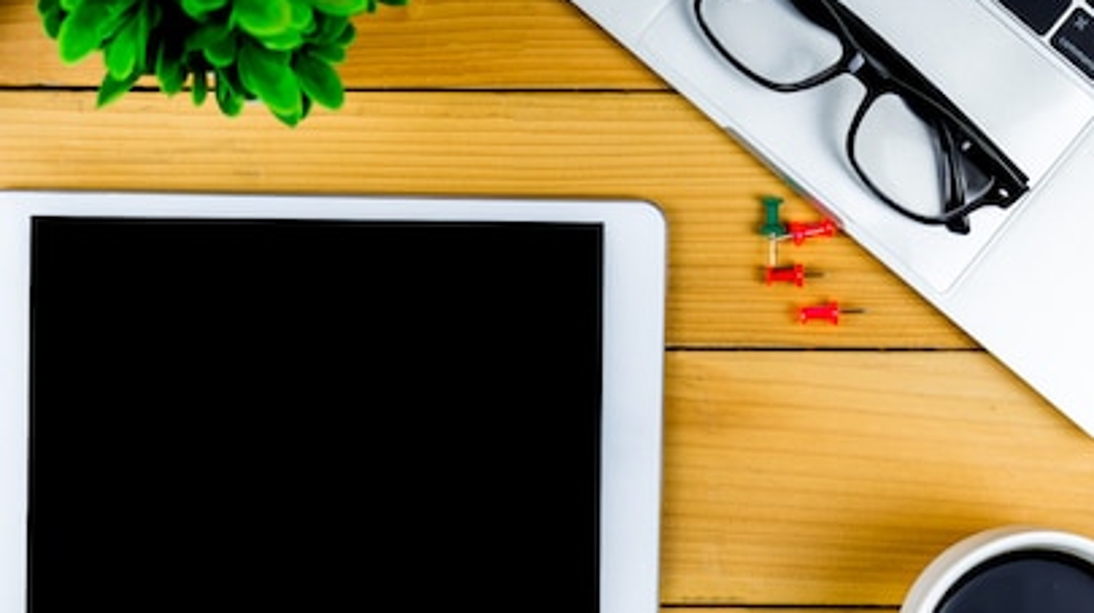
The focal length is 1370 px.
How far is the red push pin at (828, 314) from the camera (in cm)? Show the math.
Opposite edges: (795, 311), (862, 311)
Physical size ≈ 3.5 cm
Size in pixels = 862 − 795 = 67 px
Distance = focal length × physical size ÷ size in pixels = 1370 × 3.5 ÷ 67 = 71.6 cm
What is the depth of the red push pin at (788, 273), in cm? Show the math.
Opposite edges: (762, 270), (815, 275)
Physical size ≈ 2.8 cm
Size in pixels = √((815 − 762)² + (275 − 270)²) = 53 px
Distance = focal length × physical size ÷ size in pixels = 1370 × 2.8 ÷ 53 = 72.4 cm
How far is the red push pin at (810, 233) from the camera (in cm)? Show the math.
Opposite edges: (786, 233), (839, 228)
Physical size ≈ 2.7 cm
Size in pixels = √((839 − 786)² + (233 − 228)²) = 53 px
Distance = focal length × physical size ÷ size in pixels = 1370 × 2.7 ÷ 53 = 69.8 cm
